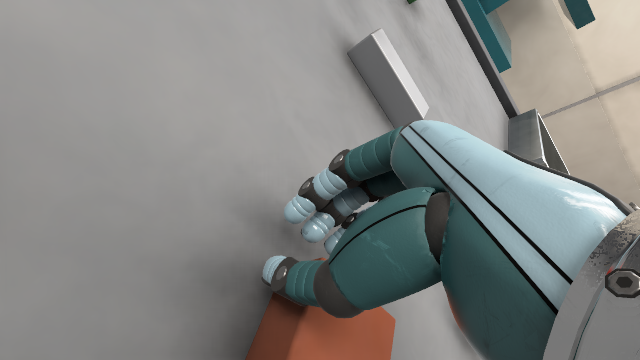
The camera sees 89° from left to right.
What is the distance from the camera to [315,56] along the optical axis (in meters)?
0.261

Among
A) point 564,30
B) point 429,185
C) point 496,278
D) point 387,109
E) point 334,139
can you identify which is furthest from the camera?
point 564,30

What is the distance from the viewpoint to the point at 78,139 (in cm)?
12.3

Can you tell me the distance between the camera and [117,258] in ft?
0.390

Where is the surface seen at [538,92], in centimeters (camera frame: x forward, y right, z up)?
(320.4, 213.3, 85.4)

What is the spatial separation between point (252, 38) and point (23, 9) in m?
0.116

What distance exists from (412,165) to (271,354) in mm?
92

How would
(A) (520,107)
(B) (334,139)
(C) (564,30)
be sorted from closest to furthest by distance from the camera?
(B) (334,139), (C) (564,30), (A) (520,107)

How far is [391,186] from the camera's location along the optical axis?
0.145 meters

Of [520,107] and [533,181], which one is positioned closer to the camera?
[533,181]

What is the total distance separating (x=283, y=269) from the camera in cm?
12.4

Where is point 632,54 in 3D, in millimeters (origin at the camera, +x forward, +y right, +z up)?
(2798, 2664, 1070)

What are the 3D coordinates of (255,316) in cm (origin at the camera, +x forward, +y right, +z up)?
(14.9, -2.9, -6.2)

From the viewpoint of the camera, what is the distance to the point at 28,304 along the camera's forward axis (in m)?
0.098

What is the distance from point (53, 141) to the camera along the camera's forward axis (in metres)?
0.117

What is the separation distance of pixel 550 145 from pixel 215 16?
32.33 inches

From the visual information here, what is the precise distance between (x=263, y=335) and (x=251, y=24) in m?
0.188

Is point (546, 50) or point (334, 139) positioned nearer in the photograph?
point (334, 139)

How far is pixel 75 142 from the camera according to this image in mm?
122

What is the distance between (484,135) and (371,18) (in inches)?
12.34

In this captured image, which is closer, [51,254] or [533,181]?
[533,181]

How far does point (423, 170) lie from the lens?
3.65 inches

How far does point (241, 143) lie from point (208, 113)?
0.89 inches
